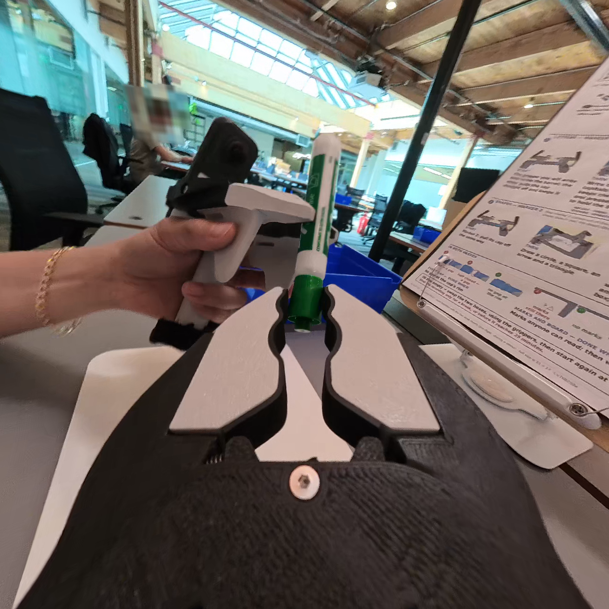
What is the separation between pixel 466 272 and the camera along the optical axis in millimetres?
369

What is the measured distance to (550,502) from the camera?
262 millimetres

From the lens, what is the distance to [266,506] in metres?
0.047

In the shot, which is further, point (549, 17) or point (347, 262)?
point (549, 17)

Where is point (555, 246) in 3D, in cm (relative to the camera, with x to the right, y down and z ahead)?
(30.4, -7.0, 31.0)

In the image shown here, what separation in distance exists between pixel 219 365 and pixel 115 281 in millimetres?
184

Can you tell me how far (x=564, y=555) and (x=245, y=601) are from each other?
34.2 cm

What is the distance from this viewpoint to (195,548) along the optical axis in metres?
0.042

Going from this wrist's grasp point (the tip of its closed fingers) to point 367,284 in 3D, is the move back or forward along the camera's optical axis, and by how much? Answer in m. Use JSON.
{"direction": "forward", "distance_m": 0.313}

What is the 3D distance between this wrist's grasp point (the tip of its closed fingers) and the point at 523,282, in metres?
0.321

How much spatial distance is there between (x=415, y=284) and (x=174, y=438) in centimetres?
41.2

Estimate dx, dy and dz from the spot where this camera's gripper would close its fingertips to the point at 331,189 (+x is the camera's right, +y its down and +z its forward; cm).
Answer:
(1.5, -5.8, 0.1)

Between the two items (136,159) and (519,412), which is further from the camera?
(136,159)

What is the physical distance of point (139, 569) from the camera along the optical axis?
0.130ft

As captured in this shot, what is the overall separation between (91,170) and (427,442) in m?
5.713

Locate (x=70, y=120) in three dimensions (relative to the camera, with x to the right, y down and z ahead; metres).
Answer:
(-3.954, -3.103, 4.313)

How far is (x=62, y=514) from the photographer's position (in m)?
0.163

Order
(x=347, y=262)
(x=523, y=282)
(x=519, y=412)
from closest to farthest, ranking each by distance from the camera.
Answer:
(x=523, y=282) < (x=519, y=412) < (x=347, y=262)

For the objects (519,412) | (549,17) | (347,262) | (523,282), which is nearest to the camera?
(523,282)

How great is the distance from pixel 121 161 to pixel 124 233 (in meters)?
3.127

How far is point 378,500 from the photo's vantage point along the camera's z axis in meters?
0.047

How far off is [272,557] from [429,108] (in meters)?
1.050

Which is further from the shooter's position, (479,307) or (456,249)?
(456,249)

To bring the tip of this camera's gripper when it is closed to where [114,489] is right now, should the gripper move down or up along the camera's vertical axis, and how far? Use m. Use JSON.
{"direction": "down", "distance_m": 0.045}

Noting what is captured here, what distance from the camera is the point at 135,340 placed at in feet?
1.033

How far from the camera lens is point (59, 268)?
8.21 inches

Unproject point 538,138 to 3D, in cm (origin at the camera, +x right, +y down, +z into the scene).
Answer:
(34.7, -24.6, 37.9)
